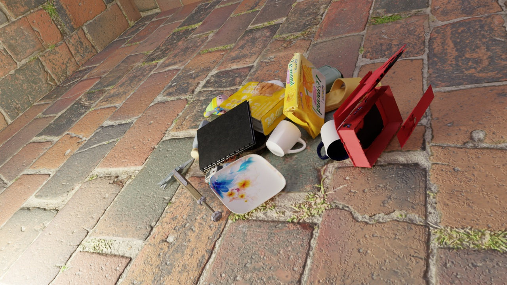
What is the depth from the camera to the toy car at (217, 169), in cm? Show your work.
Edge pixels: (206, 183), (230, 162)
Actual size parallel to the image plane ~ 10.0 cm
Size in pixels = sqrt((230 - 206)**2 + (183 - 162)**2) = 32 px
Focal length ~ 360 px
Depth = focal length * actual size / size in pixels = 360 * 10.0 / 32 = 112.5 cm
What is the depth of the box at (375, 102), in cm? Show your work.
Edge pixels: (405, 44), (336, 131)
Actual size parallel to the image plane ~ 28.8 cm
Size in pixels = sqrt((405 - 336)**2 + (131 - 44)**2) = 111 px
Depth = focal length * actual size / size in pixels = 360 * 28.8 / 111 = 93.4 cm
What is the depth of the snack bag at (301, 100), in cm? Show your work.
Edge pixels: (296, 52), (314, 138)
Actual size parallel to the image plane ~ 27.7 cm
Size in pixels = sqrt((314 - 296)**2 + (138 - 52)**2) = 88 px
Depth = focal length * actual size / size in pixels = 360 * 27.7 / 88 = 113.3 cm
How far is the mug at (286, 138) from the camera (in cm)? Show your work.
Edge pixels: (276, 126), (305, 148)
Actual size parallel to the image plane ~ 11.4 cm
Size in pixels = sqrt((305 - 276)**2 + (148 - 126)**2) = 36 px
Depth = focal length * actual size / size in pixels = 360 * 11.4 / 36 = 114.0 cm
